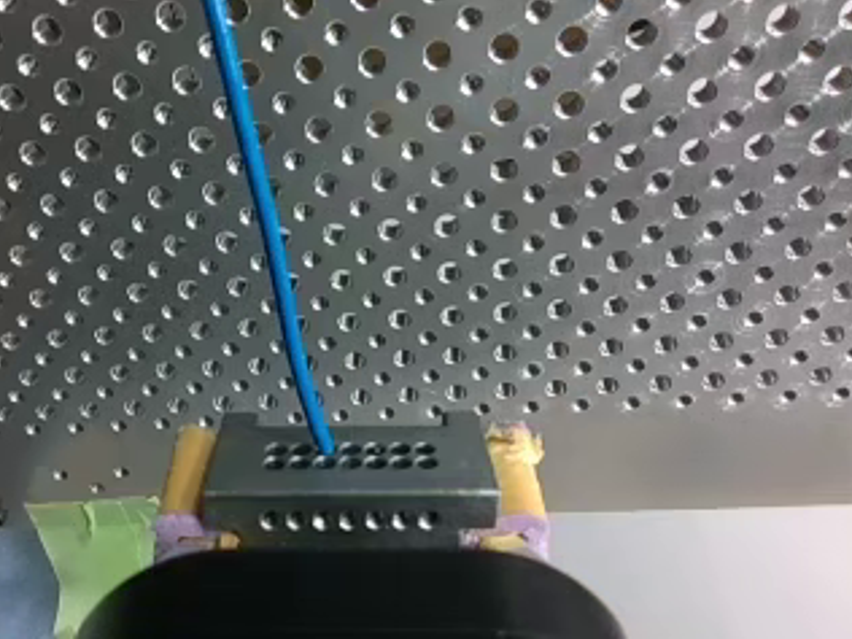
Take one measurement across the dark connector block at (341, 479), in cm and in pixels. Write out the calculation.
True span ~ 3.6 cm
Edges: (206, 479), (494, 479)
Span in the image = 494 - 206 = 288 px
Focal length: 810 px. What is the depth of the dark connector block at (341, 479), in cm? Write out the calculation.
Distance from the camera = focal length * true span / span in the image = 810 * 3.6 / 288 = 10.1 cm
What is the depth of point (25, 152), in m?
0.280
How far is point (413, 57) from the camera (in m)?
0.252
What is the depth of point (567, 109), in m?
0.262
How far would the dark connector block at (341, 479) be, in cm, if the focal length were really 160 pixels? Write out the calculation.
Distance from the camera = focal length * true span / span in the image = 160 * 3.6 / 288 = 2.0 cm
